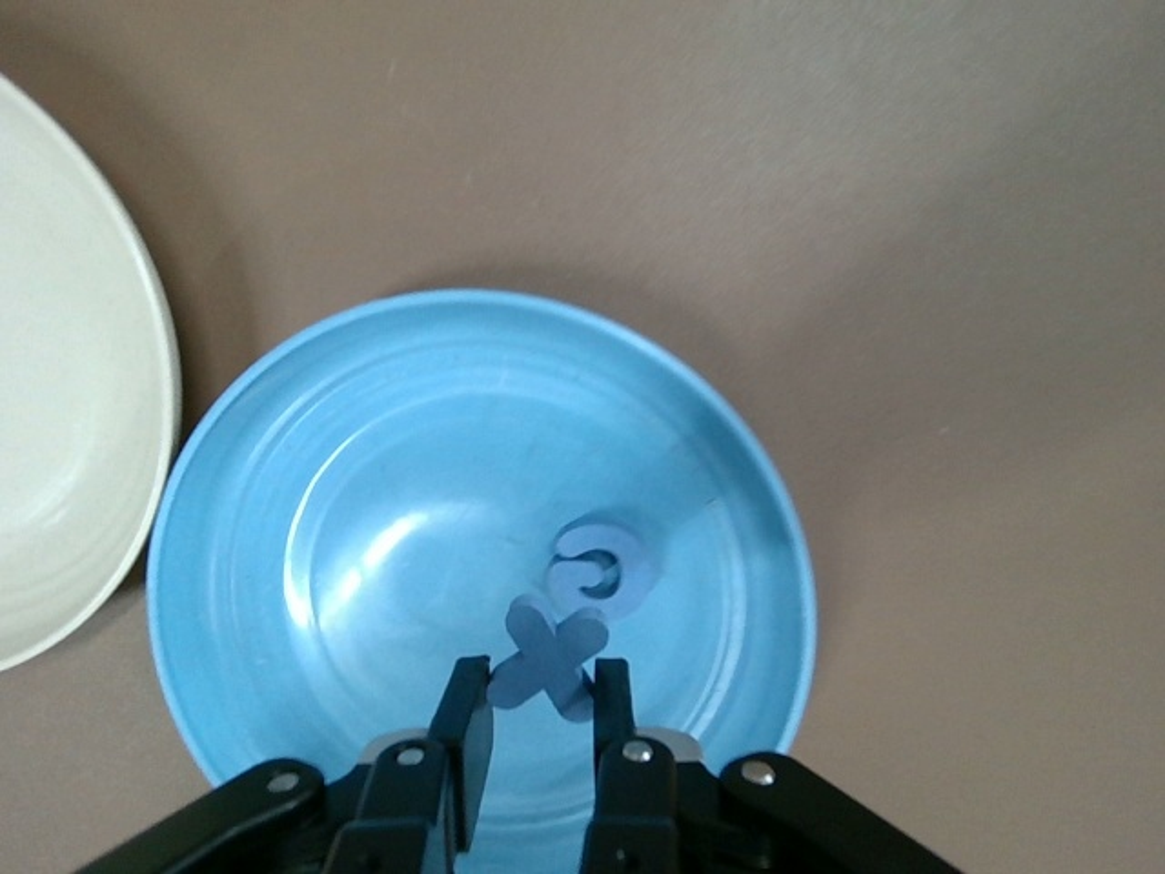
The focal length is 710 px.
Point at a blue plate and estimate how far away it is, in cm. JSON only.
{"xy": [383, 483], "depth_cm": 22.6}
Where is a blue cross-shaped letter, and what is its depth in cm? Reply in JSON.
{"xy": [552, 654], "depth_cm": 14.7}
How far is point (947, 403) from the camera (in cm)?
21.5
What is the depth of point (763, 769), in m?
0.108
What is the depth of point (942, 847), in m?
0.239
